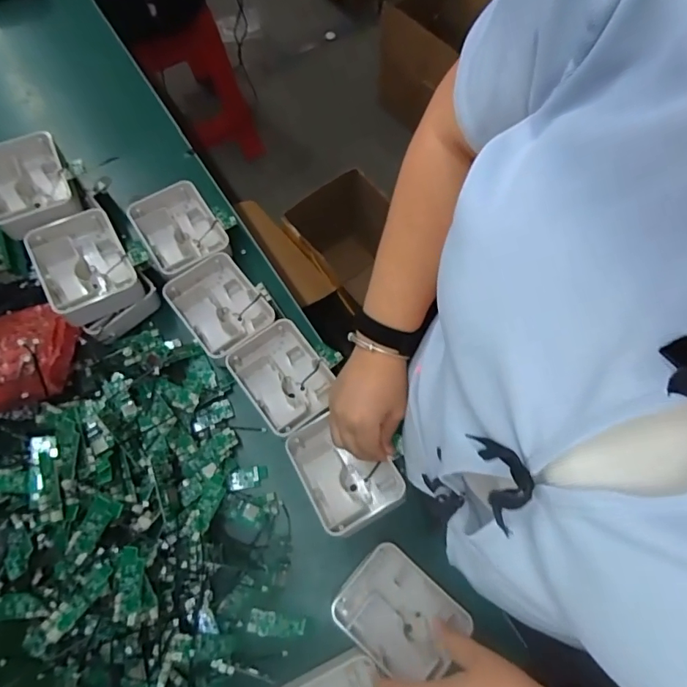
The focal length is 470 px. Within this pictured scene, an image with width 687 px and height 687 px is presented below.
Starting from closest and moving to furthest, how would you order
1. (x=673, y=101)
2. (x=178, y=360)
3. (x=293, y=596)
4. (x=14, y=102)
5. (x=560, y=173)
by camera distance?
(x=673, y=101) < (x=560, y=173) < (x=293, y=596) < (x=178, y=360) < (x=14, y=102)

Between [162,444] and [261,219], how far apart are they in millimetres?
742

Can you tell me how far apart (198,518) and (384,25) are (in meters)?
1.366

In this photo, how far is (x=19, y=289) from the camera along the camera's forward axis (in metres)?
0.617

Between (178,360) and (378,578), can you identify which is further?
(178,360)

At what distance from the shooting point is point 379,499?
0.529 m

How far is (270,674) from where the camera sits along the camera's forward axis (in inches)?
19.30

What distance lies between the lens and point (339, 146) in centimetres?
167.8

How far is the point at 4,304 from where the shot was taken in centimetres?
60.5

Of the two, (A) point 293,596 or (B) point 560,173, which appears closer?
(B) point 560,173

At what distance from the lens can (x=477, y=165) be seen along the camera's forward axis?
0.248 m

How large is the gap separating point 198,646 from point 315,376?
308 millimetres

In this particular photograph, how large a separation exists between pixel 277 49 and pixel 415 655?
1.800m

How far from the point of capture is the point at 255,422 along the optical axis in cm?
59.3

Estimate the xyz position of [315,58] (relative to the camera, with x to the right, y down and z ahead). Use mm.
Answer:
(-99, -998, 1657)

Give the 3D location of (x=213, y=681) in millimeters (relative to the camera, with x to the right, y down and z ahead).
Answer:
(-134, 349, 488)

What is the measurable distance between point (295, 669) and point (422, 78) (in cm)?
146.6

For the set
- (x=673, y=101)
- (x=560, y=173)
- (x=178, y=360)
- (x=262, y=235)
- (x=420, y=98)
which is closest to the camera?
(x=673, y=101)

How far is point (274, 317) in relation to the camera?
0.603 m

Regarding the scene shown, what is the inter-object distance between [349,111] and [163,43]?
26.50 inches

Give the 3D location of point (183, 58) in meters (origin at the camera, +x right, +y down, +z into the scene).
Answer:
(-0.423, -0.754, 1.249)

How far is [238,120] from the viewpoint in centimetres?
151.6
